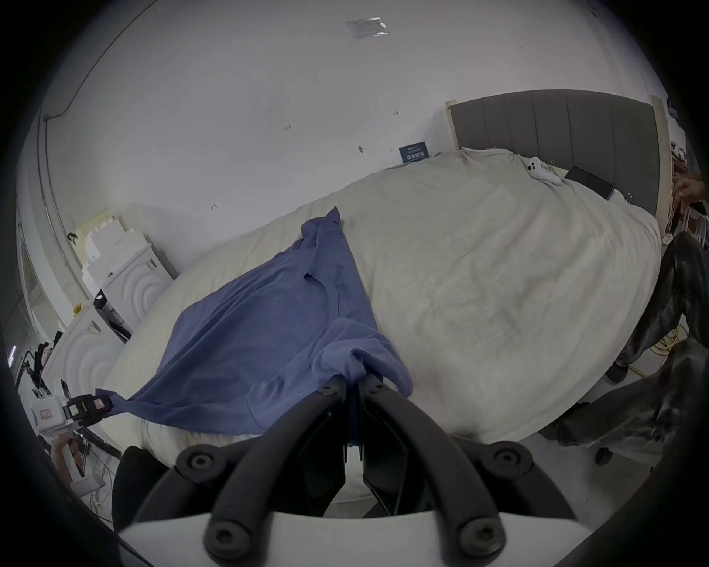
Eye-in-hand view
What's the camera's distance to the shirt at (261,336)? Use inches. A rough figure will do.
13 inches
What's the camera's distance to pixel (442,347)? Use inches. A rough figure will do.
8 inches
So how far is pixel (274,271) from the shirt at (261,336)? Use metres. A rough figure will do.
0.20 metres
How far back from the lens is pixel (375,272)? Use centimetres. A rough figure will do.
37 centimetres
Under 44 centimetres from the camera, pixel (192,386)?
Yes
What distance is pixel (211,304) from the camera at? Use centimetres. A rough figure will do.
49 centimetres
